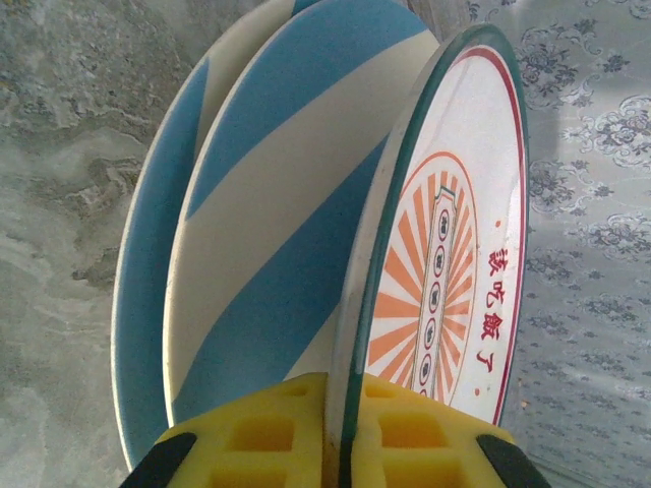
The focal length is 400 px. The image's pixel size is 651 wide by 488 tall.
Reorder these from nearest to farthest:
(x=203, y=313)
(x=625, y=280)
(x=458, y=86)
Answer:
(x=203, y=313) < (x=458, y=86) < (x=625, y=280)

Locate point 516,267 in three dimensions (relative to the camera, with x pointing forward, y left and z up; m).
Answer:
(0.213, -0.100, -0.012)

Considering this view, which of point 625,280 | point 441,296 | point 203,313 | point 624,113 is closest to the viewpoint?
point 203,313

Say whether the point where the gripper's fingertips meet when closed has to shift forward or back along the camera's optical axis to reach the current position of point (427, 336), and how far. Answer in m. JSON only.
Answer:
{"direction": "forward", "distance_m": 0.059}

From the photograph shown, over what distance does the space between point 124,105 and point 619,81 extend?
0.327 metres

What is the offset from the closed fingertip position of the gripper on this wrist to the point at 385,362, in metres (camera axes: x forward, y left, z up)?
(0.031, -0.016, -0.002)

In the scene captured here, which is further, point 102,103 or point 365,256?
point 102,103

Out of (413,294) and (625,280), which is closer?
(413,294)

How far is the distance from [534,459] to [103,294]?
103.3 centimetres

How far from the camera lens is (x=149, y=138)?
10.8 cm

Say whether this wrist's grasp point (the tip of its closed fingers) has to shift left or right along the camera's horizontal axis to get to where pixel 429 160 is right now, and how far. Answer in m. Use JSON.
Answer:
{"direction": "right", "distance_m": 0.030}

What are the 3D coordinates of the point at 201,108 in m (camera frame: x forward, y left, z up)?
(0.085, 0.027, 0.029)

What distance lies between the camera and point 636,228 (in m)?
0.359

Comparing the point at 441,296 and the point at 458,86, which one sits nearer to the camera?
the point at 458,86

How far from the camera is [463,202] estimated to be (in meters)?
0.161

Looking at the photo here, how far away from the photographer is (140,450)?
82mm

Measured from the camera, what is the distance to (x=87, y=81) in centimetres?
9.4

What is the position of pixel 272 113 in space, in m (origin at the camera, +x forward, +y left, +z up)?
(0.096, 0.014, 0.032)

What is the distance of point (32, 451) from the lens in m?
0.096

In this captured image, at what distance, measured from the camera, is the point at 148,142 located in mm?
108

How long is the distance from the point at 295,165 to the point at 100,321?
0.216 ft

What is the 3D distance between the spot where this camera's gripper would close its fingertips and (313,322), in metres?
0.031

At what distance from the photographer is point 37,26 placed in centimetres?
8.5

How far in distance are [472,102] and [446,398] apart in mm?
125

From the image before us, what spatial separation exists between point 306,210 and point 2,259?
0.071m

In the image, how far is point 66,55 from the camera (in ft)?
0.296

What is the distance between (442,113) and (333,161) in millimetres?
37
